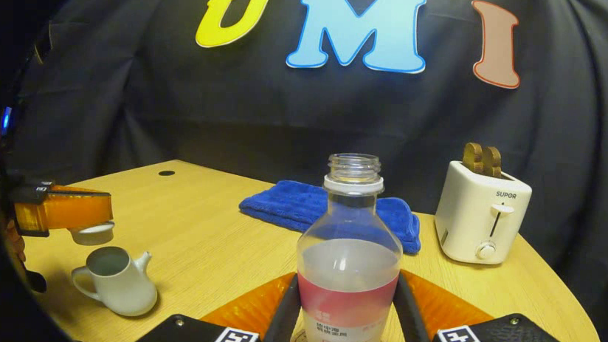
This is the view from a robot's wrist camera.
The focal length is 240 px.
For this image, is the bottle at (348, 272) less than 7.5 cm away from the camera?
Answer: no
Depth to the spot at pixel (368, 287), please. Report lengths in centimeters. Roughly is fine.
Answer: approx. 10 cm
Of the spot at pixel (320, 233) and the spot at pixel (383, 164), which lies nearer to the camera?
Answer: the spot at pixel (320, 233)
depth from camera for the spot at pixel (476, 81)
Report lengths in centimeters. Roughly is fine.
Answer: approx. 39 cm
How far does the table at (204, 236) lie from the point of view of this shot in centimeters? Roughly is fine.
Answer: approx. 35 cm
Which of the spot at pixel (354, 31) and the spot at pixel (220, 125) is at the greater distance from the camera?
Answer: the spot at pixel (220, 125)
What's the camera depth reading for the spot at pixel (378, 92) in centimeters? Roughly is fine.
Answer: approx. 48 cm
